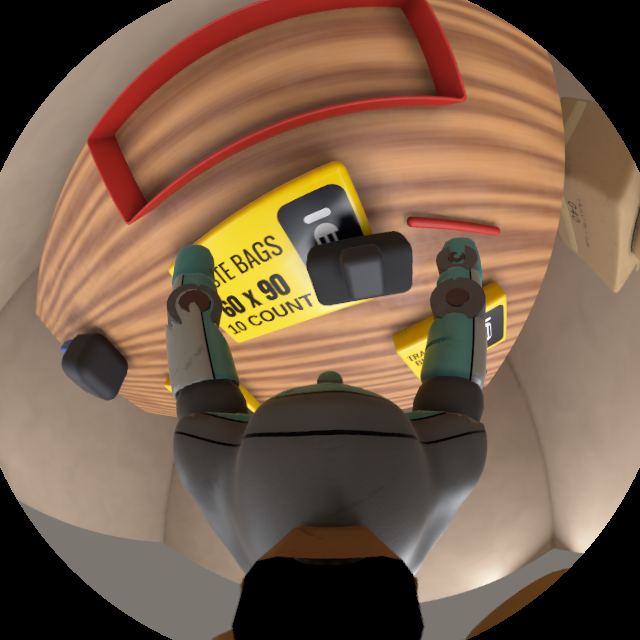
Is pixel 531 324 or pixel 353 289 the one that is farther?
pixel 531 324

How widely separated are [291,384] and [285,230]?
47.7 centimetres

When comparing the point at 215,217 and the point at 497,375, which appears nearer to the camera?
the point at 215,217

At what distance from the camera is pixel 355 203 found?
211mm

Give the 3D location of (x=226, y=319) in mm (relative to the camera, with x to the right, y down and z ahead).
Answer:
(-162, -1, 344)

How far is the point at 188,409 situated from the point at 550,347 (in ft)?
7.149

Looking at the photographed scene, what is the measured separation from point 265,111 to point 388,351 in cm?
51.3

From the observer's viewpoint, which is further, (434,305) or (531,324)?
(531,324)

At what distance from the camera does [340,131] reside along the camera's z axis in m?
0.184

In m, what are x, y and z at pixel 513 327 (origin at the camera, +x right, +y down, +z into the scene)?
(0.545, 0.021, 0.423)

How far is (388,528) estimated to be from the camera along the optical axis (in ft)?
0.069

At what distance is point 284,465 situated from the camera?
2.5 cm

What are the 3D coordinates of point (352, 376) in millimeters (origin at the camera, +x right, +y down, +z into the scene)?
(90, 156, 567)

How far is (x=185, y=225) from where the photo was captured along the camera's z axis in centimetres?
26.7

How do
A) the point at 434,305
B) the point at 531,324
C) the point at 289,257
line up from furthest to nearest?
the point at 531,324, the point at 289,257, the point at 434,305

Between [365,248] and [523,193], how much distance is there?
335mm

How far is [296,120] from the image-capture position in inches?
5.53

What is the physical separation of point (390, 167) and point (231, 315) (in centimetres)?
32.9

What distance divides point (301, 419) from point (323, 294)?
217mm

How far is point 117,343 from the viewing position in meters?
0.512

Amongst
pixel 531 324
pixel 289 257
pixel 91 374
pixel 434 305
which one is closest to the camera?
pixel 434 305

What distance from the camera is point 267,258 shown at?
263 mm

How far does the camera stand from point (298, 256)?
0.857ft
